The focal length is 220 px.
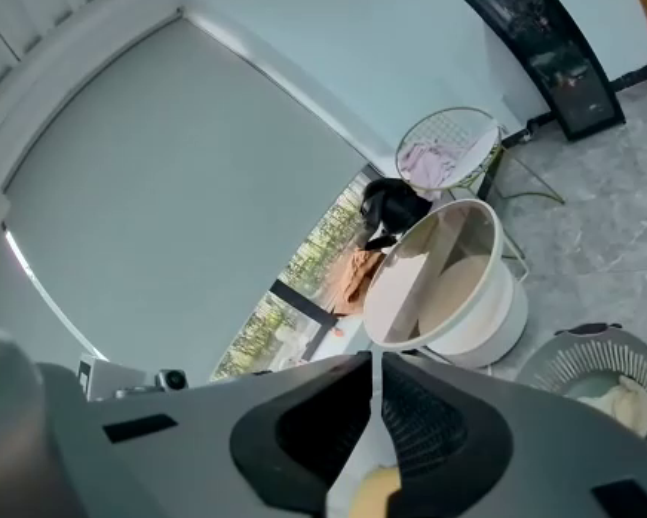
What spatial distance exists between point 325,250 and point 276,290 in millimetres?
501

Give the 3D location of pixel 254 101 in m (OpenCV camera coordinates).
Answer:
(-0.437, -0.889, 1.135)

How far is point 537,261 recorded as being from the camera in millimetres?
681

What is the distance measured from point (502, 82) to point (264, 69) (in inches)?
66.57

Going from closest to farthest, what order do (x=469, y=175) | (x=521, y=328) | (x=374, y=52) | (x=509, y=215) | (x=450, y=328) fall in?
(x=450, y=328)
(x=521, y=328)
(x=469, y=175)
(x=509, y=215)
(x=374, y=52)

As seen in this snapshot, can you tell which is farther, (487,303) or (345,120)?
(345,120)

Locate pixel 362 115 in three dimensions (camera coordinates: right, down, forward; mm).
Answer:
(182, -771, 1048)

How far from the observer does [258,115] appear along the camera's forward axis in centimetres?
113.9

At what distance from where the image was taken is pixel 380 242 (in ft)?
3.727

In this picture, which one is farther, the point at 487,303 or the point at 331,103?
the point at 331,103

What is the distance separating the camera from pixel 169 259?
1.009m

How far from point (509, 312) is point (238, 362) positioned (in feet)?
5.139

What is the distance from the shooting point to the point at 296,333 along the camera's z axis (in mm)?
1563

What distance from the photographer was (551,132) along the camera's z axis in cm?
90.6

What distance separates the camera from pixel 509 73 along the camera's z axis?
0.928 m

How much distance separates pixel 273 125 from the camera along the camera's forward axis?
3.788ft

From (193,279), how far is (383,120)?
126.6cm

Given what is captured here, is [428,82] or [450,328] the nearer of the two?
[450,328]

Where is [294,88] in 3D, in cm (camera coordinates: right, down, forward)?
(-21.8, -100.8, 115.2)

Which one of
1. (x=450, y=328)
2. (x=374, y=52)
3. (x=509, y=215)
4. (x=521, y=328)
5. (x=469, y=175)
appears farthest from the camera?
(x=374, y=52)

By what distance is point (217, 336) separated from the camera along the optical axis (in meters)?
1.038

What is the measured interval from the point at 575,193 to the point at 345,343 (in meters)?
1.342

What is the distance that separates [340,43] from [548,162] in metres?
1.502
